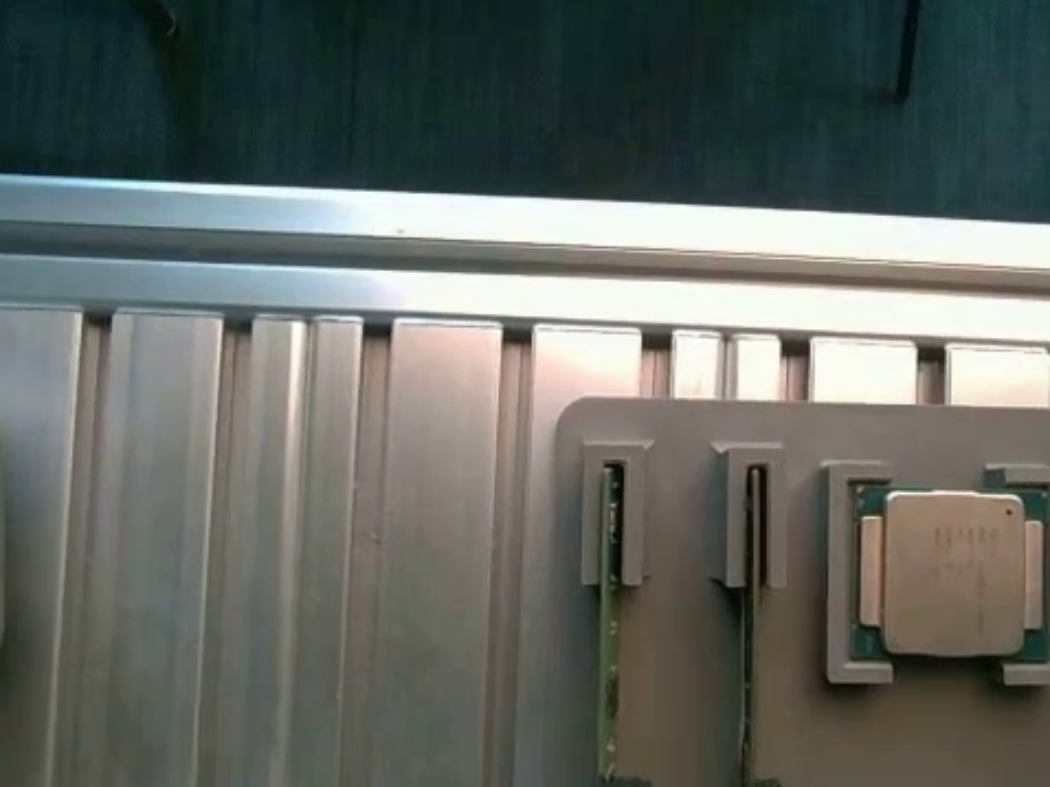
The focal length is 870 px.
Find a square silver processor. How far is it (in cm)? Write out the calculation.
Pixel: (954, 544)
Endpoints: (952, 656), (955, 493)
Size in pixels = sqrt((955 - 952)^2 + (656 - 493)^2) = 163 px
Real size: about 4.3 cm
Depth = focal length * real size / size in pixels = 870 * 4.3 / 163 = 23.0 cm
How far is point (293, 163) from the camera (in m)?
1.083
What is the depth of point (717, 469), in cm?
23.9
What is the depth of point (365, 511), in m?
0.245
